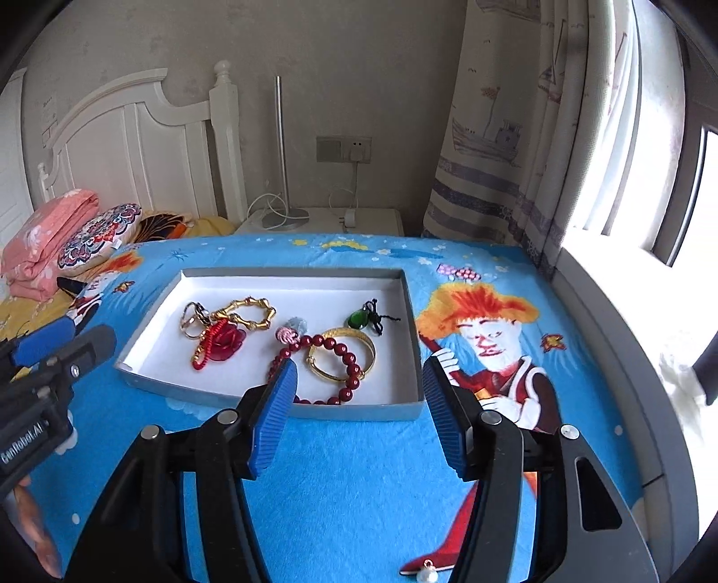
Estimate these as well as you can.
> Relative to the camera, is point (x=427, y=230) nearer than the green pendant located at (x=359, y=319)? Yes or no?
no
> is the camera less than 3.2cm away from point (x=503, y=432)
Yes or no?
no
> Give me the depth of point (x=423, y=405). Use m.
0.190m
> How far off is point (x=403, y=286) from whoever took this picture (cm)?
31.4cm
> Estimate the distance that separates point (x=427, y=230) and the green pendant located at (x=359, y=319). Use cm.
45.9cm
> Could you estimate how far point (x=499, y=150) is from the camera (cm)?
48.3cm
